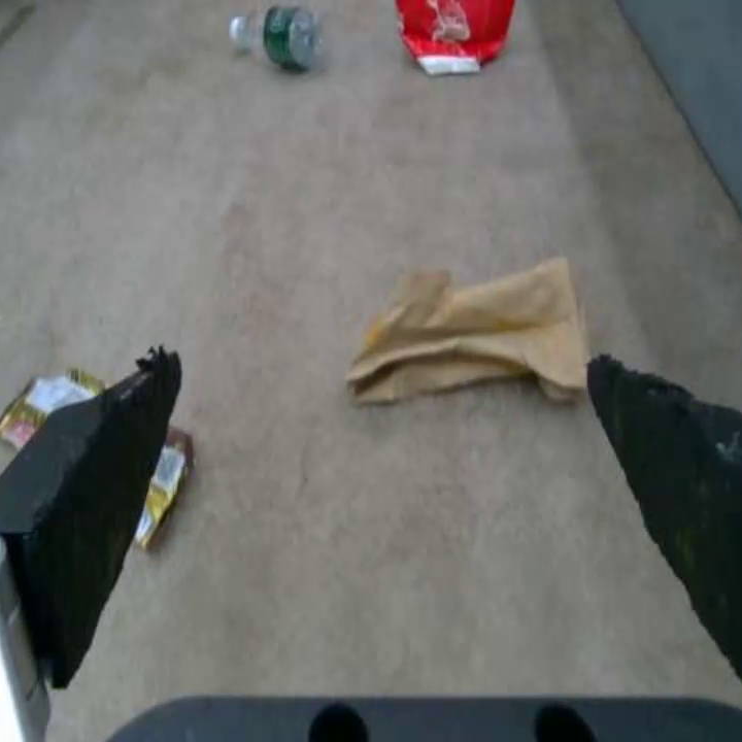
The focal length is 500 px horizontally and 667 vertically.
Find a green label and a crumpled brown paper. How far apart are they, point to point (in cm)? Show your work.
Green label: at (282, 31), depth ≈ 69.4 cm
Crumpled brown paper: at (472, 330), depth ≈ 38.1 cm
Offset in the image plane ≈ 38.0 cm
Depth offset = 69.4 − 38.1 = 31.3 cm
Straight-line distance = √(offset in the image plane² + depth offset²) = √(38.0² + 31.3²) = 49.2 cm
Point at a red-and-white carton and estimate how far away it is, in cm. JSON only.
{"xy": [451, 31], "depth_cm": 66.7}
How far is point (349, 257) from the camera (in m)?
0.51
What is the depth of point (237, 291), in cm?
50.1
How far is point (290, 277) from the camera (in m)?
0.50
